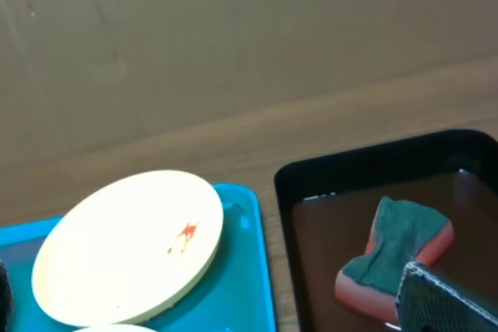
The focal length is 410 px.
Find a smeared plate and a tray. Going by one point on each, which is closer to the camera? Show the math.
Smeared plate: at (129, 247), depth: about 39.7 cm
Tray: at (219, 322), depth: about 29.9 cm
Depths: 29.9 < 39.7
Closer to the camera: tray
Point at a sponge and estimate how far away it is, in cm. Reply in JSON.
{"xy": [412, 230], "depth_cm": 29.0}
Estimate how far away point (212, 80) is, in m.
0.616
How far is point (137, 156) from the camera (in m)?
0.600
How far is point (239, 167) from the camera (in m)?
0.490
